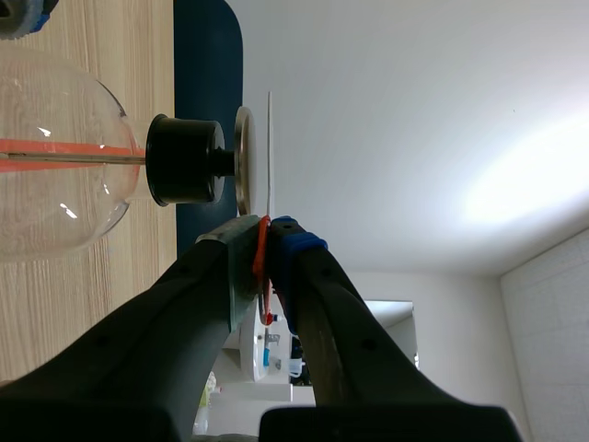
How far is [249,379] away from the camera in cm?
213.7

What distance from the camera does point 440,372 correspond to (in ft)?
7.613

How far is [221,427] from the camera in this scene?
213.5 cm

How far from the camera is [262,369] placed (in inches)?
87.90

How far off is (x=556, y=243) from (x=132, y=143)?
2435mm

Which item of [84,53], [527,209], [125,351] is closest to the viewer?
[125,351]

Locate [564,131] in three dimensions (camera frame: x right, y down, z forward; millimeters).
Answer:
(926, -306, 1242)

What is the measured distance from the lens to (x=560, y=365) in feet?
6.398

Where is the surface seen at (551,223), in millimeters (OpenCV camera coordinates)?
(1294, 23, 1827)

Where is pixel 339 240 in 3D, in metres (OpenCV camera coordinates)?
(0.231, 0.130, 2.130)

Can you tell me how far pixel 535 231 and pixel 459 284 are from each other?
755 millimetres

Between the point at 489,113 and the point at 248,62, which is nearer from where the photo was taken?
the point at 248,62

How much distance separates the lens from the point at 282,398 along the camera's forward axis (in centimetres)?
213.5

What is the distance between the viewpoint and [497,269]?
2.422m

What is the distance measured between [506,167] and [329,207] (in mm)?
781

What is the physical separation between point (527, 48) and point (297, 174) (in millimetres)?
894

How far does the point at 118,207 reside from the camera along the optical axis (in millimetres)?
155

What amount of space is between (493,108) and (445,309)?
1.680 meters

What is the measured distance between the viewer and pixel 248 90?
1136mm

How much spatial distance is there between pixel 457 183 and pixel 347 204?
1.651 ft

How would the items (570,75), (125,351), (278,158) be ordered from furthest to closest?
1. (278,158)
2. (570,75)
3. (125,351)

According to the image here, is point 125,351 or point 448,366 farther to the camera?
point 448,366

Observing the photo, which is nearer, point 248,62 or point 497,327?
point 248,62
